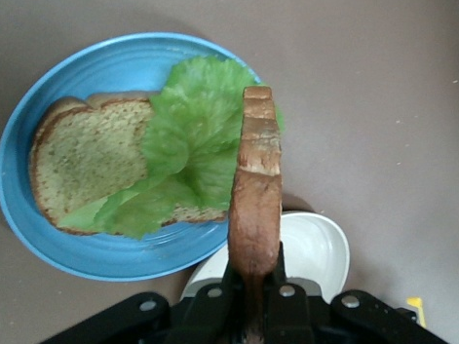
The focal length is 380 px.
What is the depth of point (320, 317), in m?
0.111
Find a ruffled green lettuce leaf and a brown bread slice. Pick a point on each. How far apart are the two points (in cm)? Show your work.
Ruffled green lettuce leaf: pixel (196, 137), depth ≈ 26.1 cm
Brown bread slice: pixel (89, 157), depth ≈ 24.8 cm
Gap across the image ≈ 6.9 cm
Depth gap = 26.1 − 24.8 = 1.3 cm
Total distance = √(gap across the image² + depth gap²) = √(6.9² + 1.3²) = 7.0 cm
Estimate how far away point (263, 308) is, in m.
0.122
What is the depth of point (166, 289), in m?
0.344
